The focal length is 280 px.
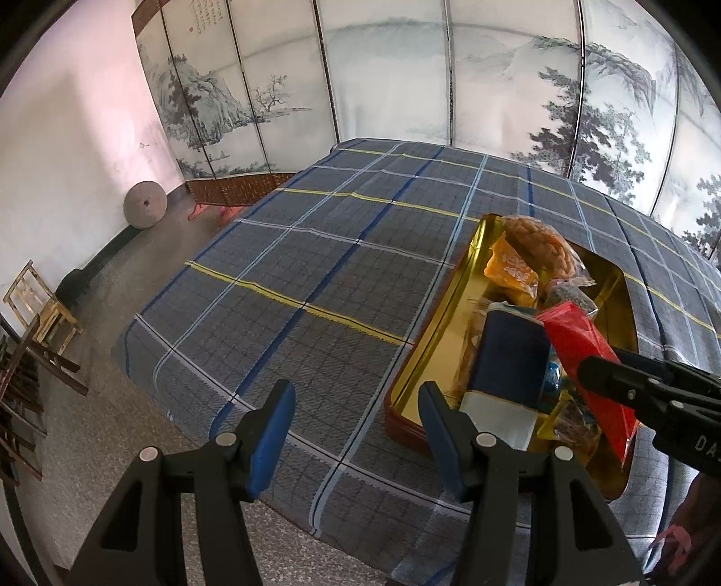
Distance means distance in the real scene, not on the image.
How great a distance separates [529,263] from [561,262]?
1.58 inches

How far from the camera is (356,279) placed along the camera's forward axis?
280mm

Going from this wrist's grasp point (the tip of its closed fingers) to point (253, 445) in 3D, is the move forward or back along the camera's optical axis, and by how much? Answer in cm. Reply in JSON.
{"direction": "back", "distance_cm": 6.0}

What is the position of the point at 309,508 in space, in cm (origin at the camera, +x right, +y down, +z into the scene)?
(-3.0, 13.0, 14.7)

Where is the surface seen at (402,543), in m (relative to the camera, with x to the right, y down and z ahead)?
(0.029, 0.145, 0.126)

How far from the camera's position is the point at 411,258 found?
29.4 centimetres

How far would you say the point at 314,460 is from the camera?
17.0cm

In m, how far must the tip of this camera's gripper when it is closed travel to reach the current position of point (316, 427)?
0.08

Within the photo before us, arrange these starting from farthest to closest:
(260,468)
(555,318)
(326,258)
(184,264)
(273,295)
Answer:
(184,264) → (326,258) → (273,295) → (555,318) → (260,468)

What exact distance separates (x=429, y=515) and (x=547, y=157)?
1136mm

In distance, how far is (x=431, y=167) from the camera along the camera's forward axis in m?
0.47

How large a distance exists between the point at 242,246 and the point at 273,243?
0.155 ft

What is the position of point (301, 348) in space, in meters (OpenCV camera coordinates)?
(-0.047, 0.032, 0.233)

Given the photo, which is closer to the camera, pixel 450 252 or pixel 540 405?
pixel 540 405

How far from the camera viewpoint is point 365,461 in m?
0.17

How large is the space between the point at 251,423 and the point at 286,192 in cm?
44.9

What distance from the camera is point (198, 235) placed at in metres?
1.69

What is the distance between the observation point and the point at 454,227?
325 mm

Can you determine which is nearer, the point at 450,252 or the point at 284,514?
the point at 284,514

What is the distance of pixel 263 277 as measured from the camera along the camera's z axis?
29.9cm

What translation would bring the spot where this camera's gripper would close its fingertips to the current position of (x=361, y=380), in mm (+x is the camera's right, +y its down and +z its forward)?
(5, 18, 77)

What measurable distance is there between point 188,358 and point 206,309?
64mm

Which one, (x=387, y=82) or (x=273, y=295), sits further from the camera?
(x=387, y=82)

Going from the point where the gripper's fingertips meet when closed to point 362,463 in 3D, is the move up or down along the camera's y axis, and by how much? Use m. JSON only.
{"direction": "down", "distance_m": 0.067}

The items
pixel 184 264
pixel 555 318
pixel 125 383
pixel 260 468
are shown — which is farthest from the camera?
pixel 125 383

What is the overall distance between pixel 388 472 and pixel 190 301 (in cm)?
28.1

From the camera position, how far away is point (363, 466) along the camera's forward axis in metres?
0.16
